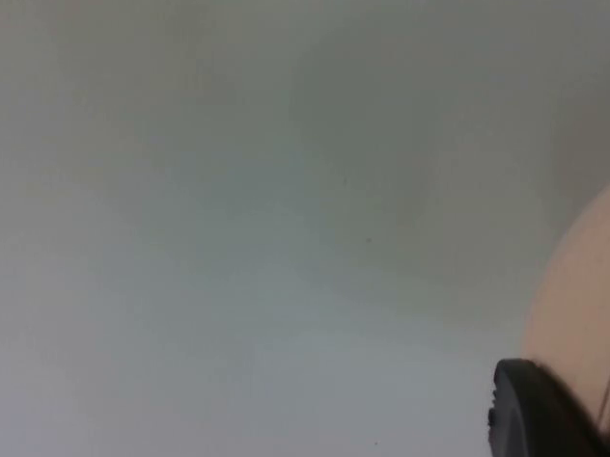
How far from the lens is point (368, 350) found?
242mm

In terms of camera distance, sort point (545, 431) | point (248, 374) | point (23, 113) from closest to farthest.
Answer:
point (545, 431), point (23, 113), point (248, 374)

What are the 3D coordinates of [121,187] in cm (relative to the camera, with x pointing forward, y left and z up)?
(22.6, 7.0, 1.6)

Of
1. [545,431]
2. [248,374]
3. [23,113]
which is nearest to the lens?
[545,431]

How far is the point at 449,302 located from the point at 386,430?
0.198 feet

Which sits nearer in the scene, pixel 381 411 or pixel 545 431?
pixel 545 431

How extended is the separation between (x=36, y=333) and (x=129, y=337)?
3.6 centimetres

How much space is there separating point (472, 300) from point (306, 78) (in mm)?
111

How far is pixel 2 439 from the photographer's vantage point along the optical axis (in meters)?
0.24

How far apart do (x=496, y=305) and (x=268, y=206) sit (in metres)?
0.10

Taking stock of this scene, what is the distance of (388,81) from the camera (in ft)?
0.74

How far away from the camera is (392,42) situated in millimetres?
224

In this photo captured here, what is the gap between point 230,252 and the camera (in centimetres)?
23.3

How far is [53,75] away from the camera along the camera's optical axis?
0.22 meters

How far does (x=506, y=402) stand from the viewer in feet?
0.36

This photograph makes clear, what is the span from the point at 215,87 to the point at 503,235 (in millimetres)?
127

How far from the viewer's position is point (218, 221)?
0.756 feet

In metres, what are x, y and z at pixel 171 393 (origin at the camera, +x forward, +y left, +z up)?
(0.240, 0.054, -0.067)

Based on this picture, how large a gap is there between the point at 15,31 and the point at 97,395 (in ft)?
0.46

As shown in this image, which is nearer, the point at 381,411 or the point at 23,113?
the point at 23,113

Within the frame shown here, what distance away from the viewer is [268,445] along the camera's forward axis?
0.808ft

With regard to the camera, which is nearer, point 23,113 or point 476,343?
point 23,113

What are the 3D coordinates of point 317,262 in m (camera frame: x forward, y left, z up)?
(0.235, -0.005, -0.014)
